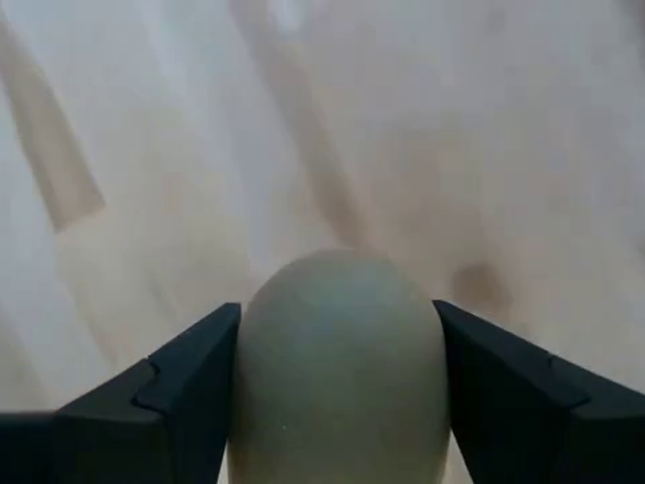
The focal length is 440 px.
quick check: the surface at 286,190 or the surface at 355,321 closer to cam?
The surface at 355,321
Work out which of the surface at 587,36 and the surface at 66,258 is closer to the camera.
The surface at 587,36
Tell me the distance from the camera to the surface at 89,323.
7.3 inches
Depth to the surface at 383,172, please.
5.6 inches
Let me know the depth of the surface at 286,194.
6.0 inches
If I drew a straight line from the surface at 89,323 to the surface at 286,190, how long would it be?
4.3 inches
